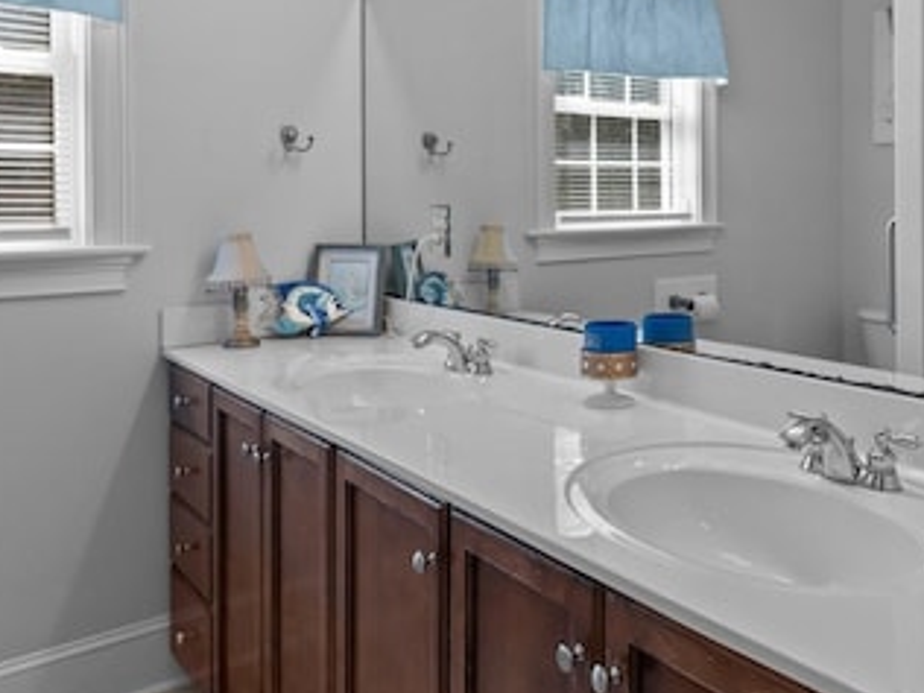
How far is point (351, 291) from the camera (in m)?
2.53
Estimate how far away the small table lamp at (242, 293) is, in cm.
236.9
